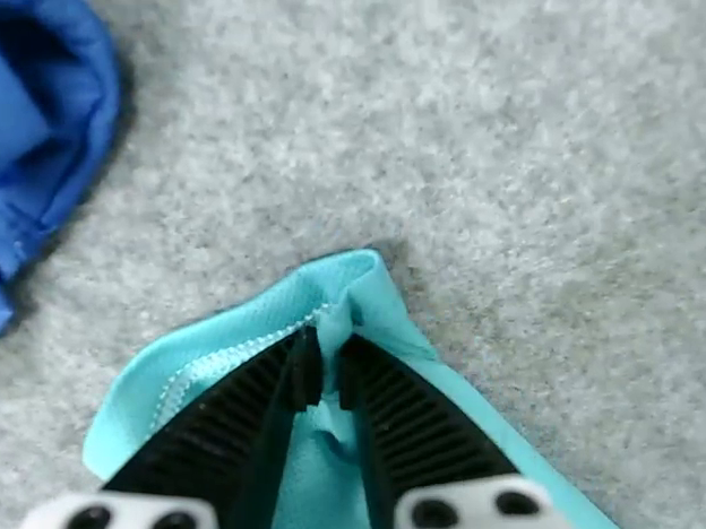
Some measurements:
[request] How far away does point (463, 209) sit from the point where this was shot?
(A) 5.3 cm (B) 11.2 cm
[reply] (B) 11.2 cm
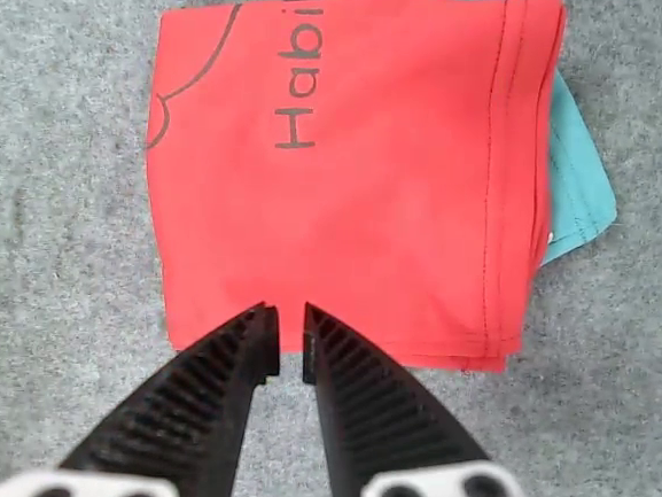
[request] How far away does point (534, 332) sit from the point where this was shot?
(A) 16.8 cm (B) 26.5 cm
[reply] (B) 26.5 cm
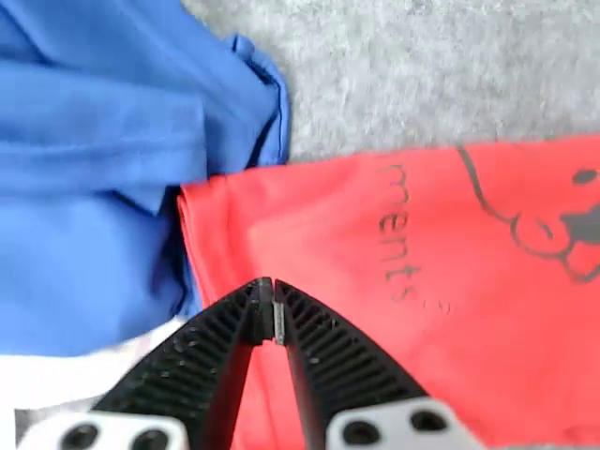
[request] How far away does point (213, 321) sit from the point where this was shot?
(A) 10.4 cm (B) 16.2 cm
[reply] (A) 10.4 cm
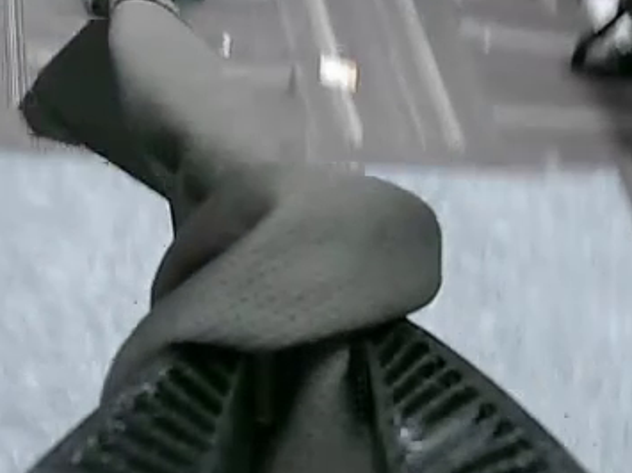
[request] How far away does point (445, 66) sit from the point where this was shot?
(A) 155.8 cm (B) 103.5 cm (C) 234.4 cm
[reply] (A) 155.8 cm
